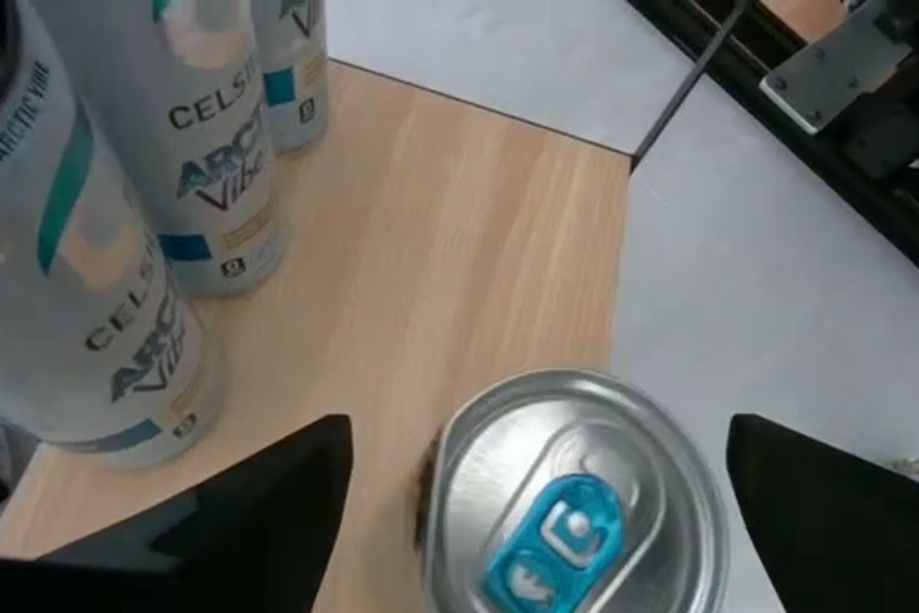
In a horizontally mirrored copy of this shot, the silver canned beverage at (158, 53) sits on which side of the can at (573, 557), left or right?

right

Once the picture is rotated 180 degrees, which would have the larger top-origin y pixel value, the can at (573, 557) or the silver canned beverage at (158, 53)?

the silver canned beverage

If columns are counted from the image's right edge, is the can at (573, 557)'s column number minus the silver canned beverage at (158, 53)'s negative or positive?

negative

